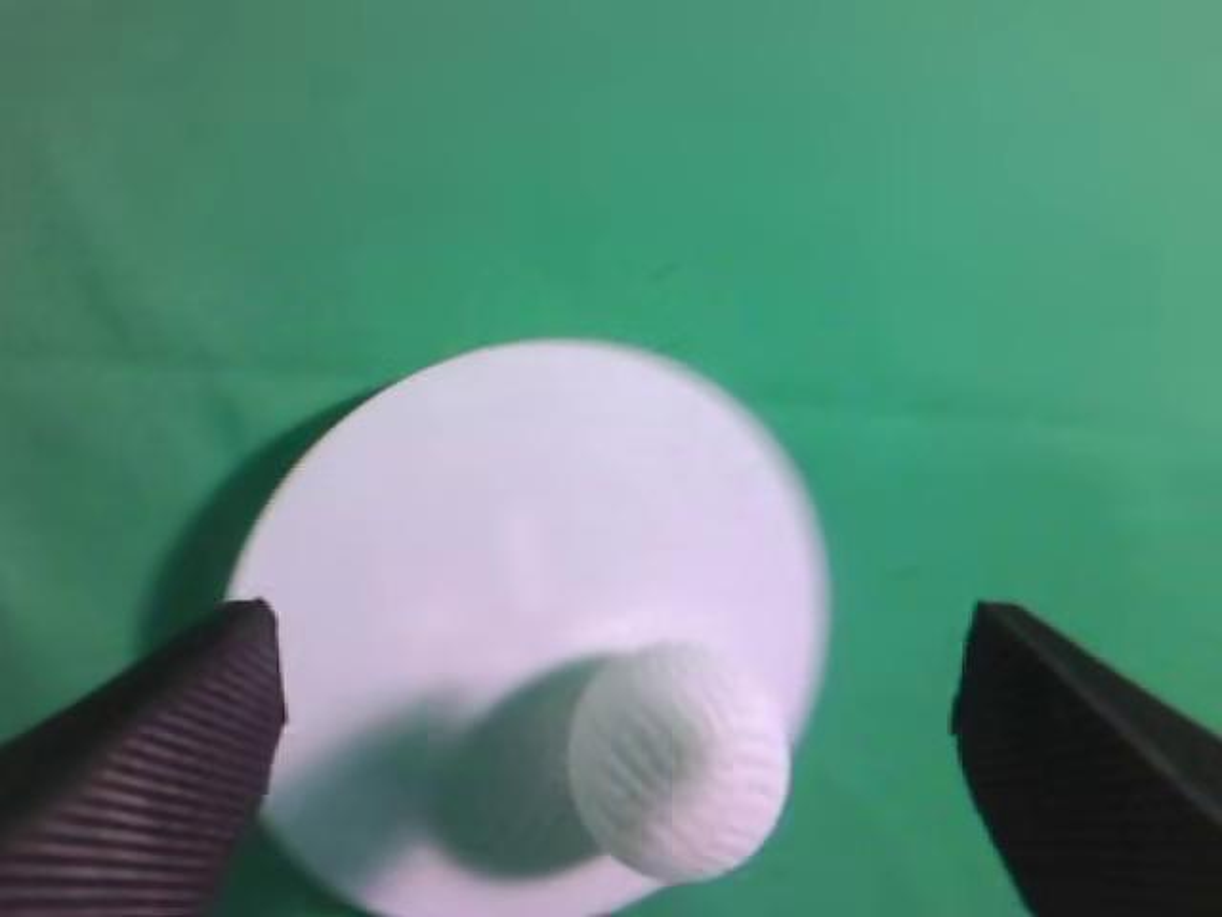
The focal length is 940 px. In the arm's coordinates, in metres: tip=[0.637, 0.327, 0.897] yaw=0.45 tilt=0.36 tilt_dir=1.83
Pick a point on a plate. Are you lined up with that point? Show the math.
Plate: pixel (518, 575)
Going straight down, the gripper lands at: (598, 573)
Offset right in the image ~ -0.017 m
Offset up in the image ~ -0.001 m
Image right, in the arm's axes = (cos(yaw), sin(yaw)) = (cos(0.45), sin(0.45)) = (0.900, 0.435)
Image up, in the arm's axes = (-sin(yaw), cos(yaw)) = (-0.435, 0.900)
Move = offset right * image right + offset up * image up = -0.017 * (0.900, 0.435) + (-0.001) * (-0.435, 0.900) = (-0.015, -0.008) m
Target = tip + move = (0.637, 0.327) + (-0.015, -0.008) = (0.622, 0.319) m
Length of the move = sqrt((-0.015)**2 + (-0.008)**2) = 0.017 m
Lined up (within 0.02 m)? 0.017 < 0.02, so yes
